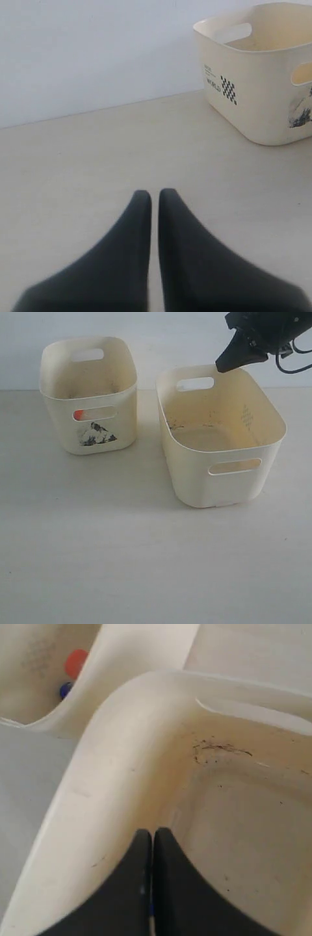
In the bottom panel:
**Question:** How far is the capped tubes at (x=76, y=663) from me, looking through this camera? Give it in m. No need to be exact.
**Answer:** about 0.41 m

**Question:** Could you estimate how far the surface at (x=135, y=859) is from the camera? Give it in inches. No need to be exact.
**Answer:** about 4 in

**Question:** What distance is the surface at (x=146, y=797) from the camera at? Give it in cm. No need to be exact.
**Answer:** about 31 cm

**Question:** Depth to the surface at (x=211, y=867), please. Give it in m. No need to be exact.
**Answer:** about 0.29 m

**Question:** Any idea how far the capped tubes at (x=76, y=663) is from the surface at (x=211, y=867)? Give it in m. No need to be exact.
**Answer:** about 0.30 m

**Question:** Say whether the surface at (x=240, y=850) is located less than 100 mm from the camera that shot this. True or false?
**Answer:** false

